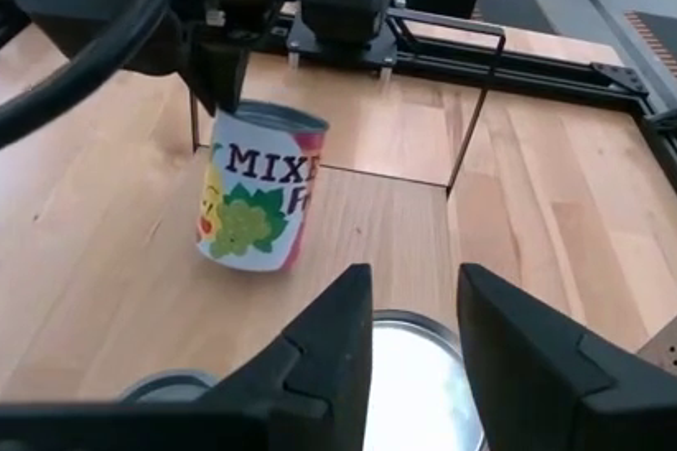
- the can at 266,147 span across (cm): 6
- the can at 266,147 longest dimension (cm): 10
